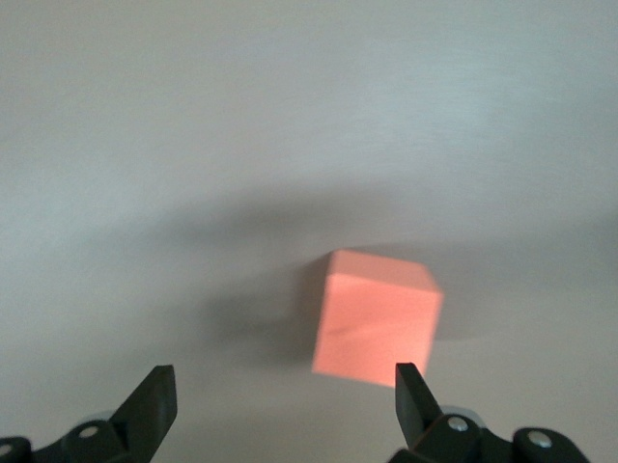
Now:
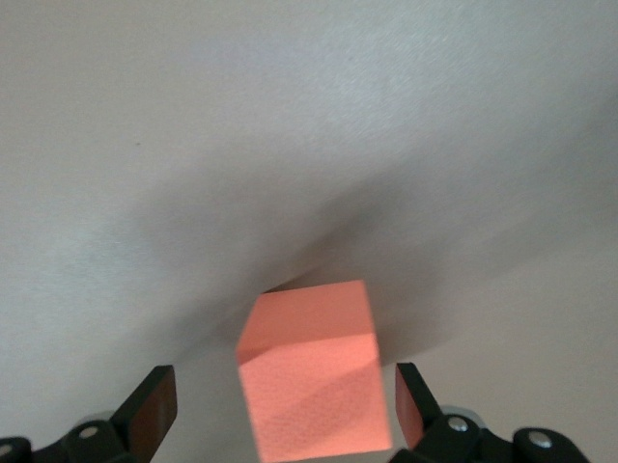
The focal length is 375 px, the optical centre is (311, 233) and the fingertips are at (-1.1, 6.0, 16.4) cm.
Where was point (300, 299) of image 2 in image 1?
[374, 260]
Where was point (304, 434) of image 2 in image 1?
[359, 356]
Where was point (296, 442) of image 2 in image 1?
[351, 360]
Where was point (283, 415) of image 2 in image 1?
[350, 332]
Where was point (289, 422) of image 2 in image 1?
[352, 341]
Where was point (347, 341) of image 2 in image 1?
[417, 294]
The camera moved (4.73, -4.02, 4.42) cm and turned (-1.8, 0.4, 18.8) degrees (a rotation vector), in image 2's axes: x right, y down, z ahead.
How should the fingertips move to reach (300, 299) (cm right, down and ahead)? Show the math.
In image 1: (374, 260)
Lens distortion: small
Corrected for the turn = (374, 260) rotated by (1.8, -0.4, -18.8) degrees = (375, 227)
Parallax in x = 375 - 300 = 75 px
Pixels from centre = 375 - 311 = 64 px
Depth = (focal length · move right - pixels from centre · move ahead) / parallax = (375 · 4.73 - 64 · 4.42) / 75 = (1773.75 - 282.88) / 75 = 1490.87 / 75 = 19.9 cm
Right of the camera = (x - centre x) · depth / focal length = (300 - 311) · 19.9 / 375 = -0.6 cm
Down from the camera = (y - centre y) · depth / focal length = (299 - 233) · 19.9 / 375 = 3.5 cm
From the fingertips = (right, down, depth) - fingertips = (-0.6, 3.5, 19.9) - (-1.1, 6.0, 16.4) = (0.5, -2.5, 3.5) cm
Between the fingers? no
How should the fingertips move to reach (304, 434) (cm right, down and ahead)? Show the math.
In image 1: (359, 356)
Lens distortion: small
Corrected for the turn = (359, 356) rotated by (1.8, -0.4, -18.8) degrees = (391, 322)
Parallax in y = 322 - 434 = -112 px
Pixels from centre = 322 - 233 = 89 px
Depth = (focal length · move down - pixels from centre · move ahead) / parallax = (375 · (-4.02) - 89 · 4.42) / (-112) = (-1507.5 - 393.38) / (-112) = -1900.88 / (-112) = 17.0 cm
Right of the camera = (x - centre x) · depth / focal length = (304 - 311) · 17.0 / 375 = -0.3 cm
Down from the camera = (y - centre y) · depth / focal length = (434 - 233) · 17.0 / 375 = 9.1 cm
From the fingertips = (right, down, depth) - fingertips = (-0.3, 9.1, 17.0) - (-1.1, 6.0, 16.4) = (0.8, 3.1, 0.6) cm
Between the fingers? no
